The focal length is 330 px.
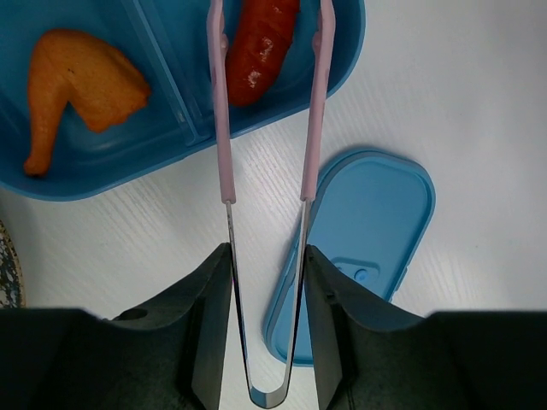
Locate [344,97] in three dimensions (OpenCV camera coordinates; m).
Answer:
(0.044, -0.071, 0.213)

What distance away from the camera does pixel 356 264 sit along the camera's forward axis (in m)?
0.26

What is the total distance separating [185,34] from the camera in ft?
0.57

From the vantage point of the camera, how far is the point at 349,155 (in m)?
0.23

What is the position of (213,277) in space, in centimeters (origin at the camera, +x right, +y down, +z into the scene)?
(-1.8, 2.1, 10.0)

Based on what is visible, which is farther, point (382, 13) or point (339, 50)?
point (382, 13)

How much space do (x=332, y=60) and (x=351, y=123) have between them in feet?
0.18

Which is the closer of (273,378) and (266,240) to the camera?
(266,240)

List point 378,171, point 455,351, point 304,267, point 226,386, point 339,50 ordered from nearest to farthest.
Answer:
point 455,351 → point 304,267 → point 339,50 → point 378,171 → point 226,386

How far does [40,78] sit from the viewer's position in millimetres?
145

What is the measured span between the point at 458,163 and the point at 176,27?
0.717ft

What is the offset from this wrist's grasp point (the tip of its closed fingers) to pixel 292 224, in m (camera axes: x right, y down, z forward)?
(0.015, -0.008, 0.088)

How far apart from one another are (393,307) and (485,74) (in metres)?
0.23

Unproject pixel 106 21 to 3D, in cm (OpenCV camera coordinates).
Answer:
(-8.4, -9.3, 16.4)

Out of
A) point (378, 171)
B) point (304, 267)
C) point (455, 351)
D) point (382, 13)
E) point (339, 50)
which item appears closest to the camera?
point (455, 351)

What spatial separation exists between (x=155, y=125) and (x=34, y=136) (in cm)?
5.7

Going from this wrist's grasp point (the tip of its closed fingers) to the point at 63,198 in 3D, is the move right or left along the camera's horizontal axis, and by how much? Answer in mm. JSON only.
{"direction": "left", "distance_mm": 96}

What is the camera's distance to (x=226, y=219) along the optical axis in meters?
0.22

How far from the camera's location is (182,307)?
0.252 ft

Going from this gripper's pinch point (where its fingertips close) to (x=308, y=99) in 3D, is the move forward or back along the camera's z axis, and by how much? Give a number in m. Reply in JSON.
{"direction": "forward", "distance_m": 0.021}

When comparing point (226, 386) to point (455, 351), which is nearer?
point (455, 351)

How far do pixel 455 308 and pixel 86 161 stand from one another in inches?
13.10

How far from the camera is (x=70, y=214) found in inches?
7.70

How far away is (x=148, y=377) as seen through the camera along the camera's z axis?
0.05m

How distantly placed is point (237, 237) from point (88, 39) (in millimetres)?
139

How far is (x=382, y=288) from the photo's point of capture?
0.27 m

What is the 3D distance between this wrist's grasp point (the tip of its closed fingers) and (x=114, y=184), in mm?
79
